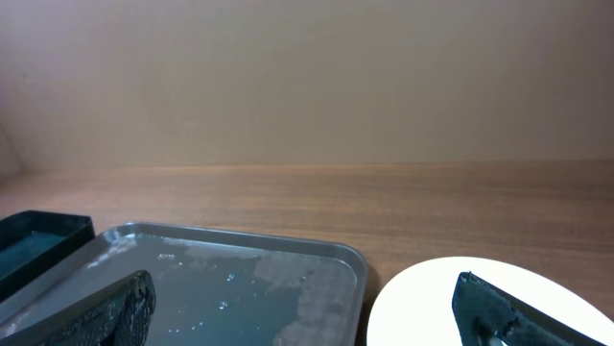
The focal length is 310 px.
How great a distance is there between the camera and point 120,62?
0.65m

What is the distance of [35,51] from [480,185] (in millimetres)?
943

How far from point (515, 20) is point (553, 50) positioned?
7.3cm

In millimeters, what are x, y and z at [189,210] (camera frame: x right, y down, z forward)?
(-197, 66, 534)

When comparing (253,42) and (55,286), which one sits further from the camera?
(253,42)

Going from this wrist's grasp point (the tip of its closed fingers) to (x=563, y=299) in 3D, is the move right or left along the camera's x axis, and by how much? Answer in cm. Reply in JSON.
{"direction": "right", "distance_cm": 21.1}

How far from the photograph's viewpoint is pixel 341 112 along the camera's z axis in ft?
1.91

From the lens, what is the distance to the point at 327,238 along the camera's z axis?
416 millimetres

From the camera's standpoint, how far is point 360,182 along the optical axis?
54.9cm

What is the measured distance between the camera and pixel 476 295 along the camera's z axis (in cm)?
8.3

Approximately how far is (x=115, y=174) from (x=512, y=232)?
79.3 cm

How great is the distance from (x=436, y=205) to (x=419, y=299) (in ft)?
0.62

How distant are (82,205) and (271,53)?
0.47 m

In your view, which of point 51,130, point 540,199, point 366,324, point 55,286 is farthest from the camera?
point 51,130

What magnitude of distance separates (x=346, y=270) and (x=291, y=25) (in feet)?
1.35

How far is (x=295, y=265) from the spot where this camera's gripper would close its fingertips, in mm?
288

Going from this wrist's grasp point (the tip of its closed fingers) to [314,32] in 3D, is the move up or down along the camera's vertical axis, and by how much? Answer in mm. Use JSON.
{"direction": "up", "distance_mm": 272}

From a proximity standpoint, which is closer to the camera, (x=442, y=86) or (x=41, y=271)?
(x=41, y=271)

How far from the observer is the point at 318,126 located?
0.61 meters

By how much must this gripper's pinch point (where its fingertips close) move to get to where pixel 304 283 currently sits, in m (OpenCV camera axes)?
(0.001, 0.089, 0.251)

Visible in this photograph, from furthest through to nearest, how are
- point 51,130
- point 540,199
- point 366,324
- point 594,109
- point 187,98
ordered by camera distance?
point 51,130 → point 187,98 → point 594,109 → point 540,199 → point 366,324

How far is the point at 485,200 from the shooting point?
452 millimetres

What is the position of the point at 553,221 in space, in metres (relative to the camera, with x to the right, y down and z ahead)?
(0.315, 0.063, 0.390)

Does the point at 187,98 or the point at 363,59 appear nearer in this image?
the point at 363,59

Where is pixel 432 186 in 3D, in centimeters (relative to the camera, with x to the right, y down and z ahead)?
(20.8, 2.5, 50.5)

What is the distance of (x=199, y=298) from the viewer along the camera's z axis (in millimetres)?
343

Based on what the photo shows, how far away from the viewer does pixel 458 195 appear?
1.548 feet
